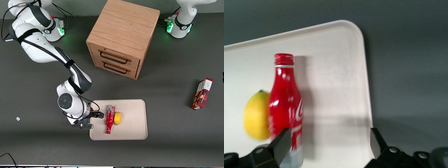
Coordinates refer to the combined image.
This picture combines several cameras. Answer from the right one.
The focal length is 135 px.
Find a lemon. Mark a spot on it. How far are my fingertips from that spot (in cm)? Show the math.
Where the fingertips would meet: pixel (329, 130), depth ~ 15.5 cm
Lemon: pixel (255, 115), depth ~ 21.9 cm
Forward = object depth - fingertip depth = 21.9 - 15.5 = 6.4 cm
Right of the fingertips ~ -12.4 cm
Down from the fingertips ~ -0.1 cm
Distance = sqrt(forward**2 + right**2 + down**2) = sqrt(6.4**2 + (-12.4)**2 + (-0.1)**2) = 14.0 cm
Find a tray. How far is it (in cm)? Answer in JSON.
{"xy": [336, 70], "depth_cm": 23.3}
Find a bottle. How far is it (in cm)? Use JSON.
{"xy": [287, 105], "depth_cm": 20.2}
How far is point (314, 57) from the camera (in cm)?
23.9
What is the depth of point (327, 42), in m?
0.232
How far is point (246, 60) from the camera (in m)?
0.268
